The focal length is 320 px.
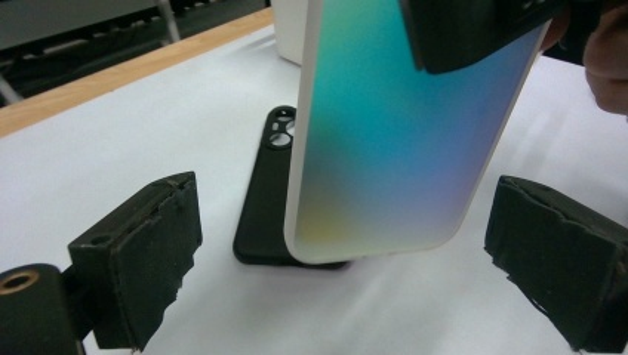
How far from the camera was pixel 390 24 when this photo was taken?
82 mm

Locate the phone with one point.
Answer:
(393, 139)

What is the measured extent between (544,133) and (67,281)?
37.1 centimetres

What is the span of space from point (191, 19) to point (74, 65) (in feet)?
2.478

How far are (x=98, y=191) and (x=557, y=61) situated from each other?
533mm

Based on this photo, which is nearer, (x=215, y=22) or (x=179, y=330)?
(x=179, y=330)

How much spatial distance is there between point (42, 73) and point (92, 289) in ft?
6.772

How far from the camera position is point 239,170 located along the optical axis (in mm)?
269

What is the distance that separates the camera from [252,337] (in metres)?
0.180

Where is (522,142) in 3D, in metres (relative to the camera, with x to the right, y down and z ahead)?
(0.195, -0.033, 0.299)

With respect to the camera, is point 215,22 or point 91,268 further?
point 215,22

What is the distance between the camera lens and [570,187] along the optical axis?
0.856 feet

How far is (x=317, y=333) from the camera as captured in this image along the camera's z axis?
18.2cm

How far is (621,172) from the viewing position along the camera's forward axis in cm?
27.4

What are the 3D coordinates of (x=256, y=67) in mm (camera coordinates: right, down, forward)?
(-69, -134, 389)

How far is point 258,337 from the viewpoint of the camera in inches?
7.08

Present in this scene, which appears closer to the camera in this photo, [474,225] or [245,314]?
[245,314]

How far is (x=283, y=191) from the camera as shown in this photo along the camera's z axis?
24.0 centimetres
